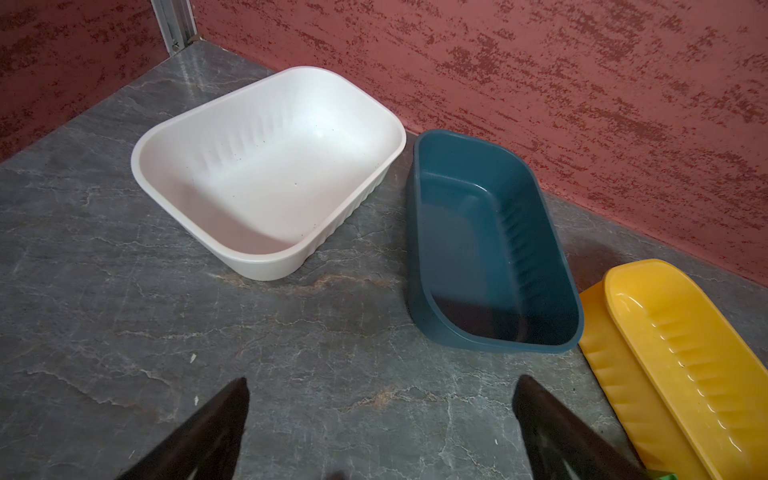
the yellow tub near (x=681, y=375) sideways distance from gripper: right by 36.3cm
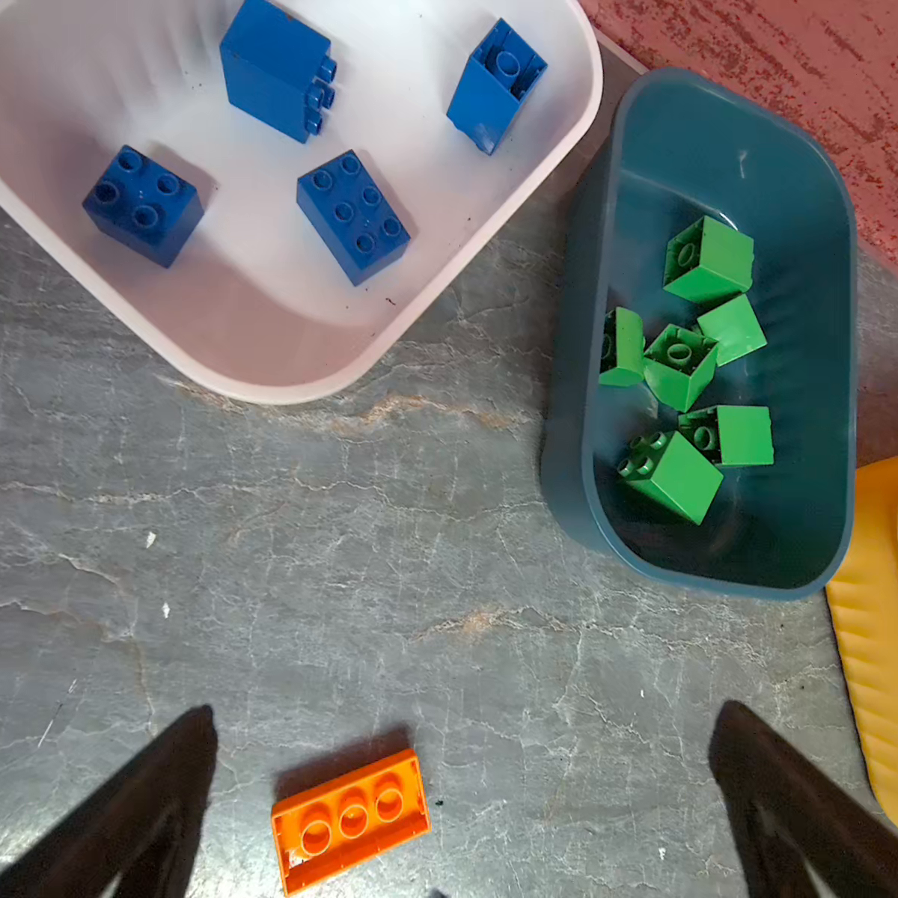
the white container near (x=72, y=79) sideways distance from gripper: left by 14.9cm
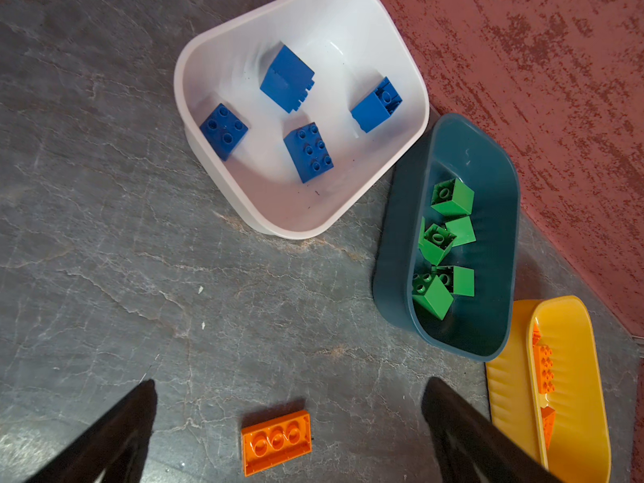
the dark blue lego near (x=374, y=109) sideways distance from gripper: right by 9.7cm
